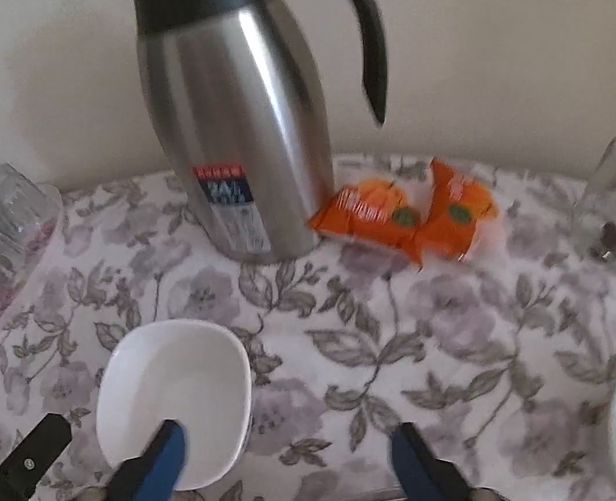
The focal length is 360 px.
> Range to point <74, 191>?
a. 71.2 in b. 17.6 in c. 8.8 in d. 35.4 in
b
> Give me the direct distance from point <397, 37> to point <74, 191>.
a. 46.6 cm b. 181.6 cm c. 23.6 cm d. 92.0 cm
a
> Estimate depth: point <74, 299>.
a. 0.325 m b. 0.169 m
a
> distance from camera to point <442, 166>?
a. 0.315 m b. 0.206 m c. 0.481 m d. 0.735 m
a
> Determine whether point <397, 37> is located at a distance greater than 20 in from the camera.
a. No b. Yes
a
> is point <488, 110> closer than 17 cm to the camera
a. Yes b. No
b
